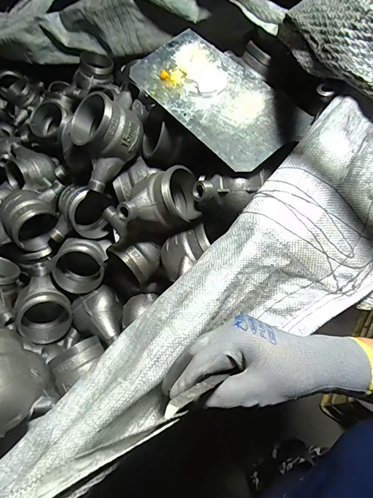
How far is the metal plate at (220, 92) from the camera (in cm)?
44.4
